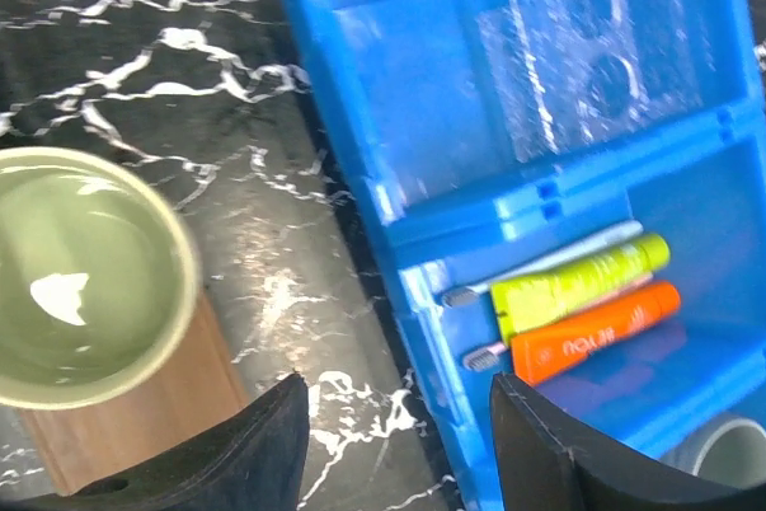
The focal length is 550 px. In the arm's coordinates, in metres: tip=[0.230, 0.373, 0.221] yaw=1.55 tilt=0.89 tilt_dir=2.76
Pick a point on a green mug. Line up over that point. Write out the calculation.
Green mug: pixel (41, 272)
Spot straight below the gripper: (257, 323)
Offset right in the image ≈ -0.104 m
Offset up in the image ≈ 0.030 m
Image right, in the arm's axes = (cos(yaw), sin(yaw)) = (cos(1.55), sin(1.55)) = (0.021, 1.000)
Image up, in the arm's axes = (-sin(yaw), cos(yaw)) = (-1.000, 0.021)
Move = offset right × image right + offset up × image up = -0.104 × (0.021, 1.000) + 0.030 × (-1.000, 0.021) = (-0.032, -0.103) m
New position = tip + move = (0.230, 0.373) + (-0.032, -0.103) = (0.198, 0.270) m
Length of the move = √((-0.032)² + (-0.103)²) = 0.108 m
Already lined up (within 0.02 m)? 0.108 ≥ 0.02, so no
